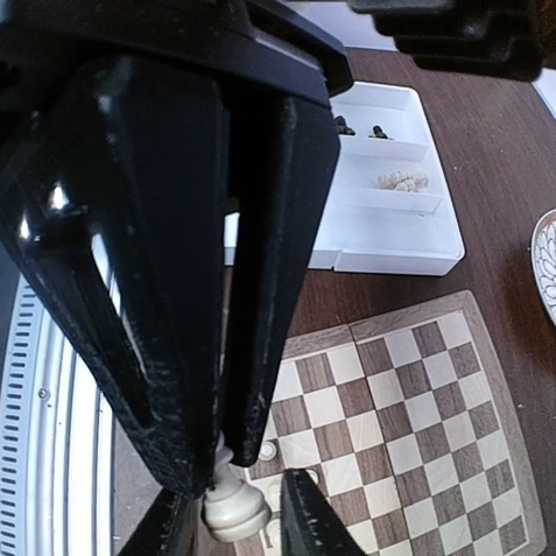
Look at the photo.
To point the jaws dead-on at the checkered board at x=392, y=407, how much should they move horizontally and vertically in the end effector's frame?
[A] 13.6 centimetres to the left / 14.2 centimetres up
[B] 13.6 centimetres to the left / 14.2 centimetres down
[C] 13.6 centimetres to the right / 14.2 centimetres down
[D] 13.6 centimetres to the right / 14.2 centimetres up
[C] 13.6 centimetres to the right / 14.2 centimetres down
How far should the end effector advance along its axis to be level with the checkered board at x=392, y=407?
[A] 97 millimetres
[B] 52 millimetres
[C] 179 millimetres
[C] 179 millimetres
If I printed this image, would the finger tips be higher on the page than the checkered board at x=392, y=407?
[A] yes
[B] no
[B] no
